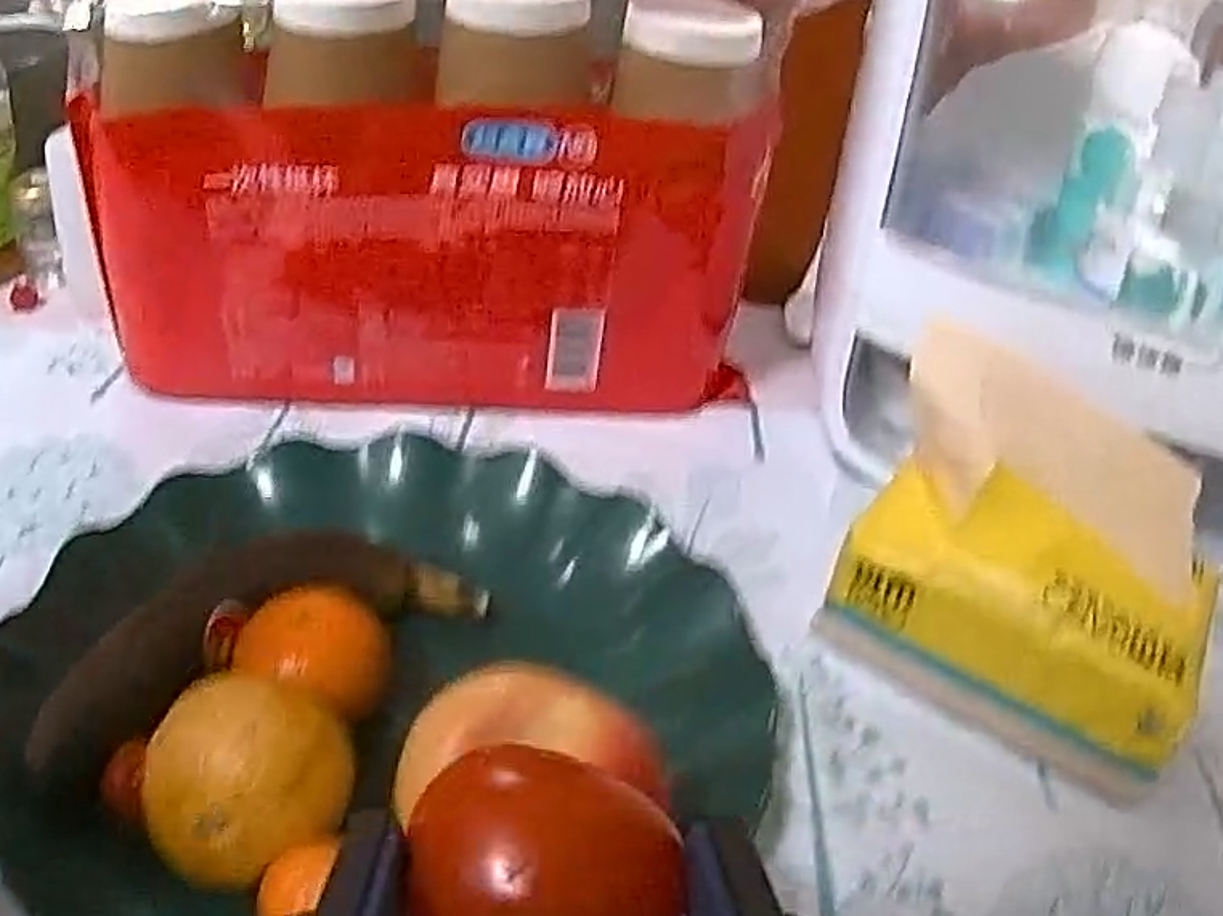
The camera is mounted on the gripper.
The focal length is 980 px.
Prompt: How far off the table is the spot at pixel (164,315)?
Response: 4.9 cm

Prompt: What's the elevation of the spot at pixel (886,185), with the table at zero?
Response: 13.6 cm

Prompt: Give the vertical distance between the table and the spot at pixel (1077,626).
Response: 5.2 cm

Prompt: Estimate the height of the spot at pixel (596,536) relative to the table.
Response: 1.7 cm

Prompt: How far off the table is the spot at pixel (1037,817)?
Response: 0.0 cm

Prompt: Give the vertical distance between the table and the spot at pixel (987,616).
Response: 4.4 cm

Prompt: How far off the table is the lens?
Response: 23.9 cm

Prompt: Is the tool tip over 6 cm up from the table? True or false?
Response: true

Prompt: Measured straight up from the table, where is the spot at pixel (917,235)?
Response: 11.9 cm

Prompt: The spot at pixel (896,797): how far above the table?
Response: 0.0 cm

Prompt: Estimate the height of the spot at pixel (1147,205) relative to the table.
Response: 15.4 cm

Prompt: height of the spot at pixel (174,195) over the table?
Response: 10.9 cm

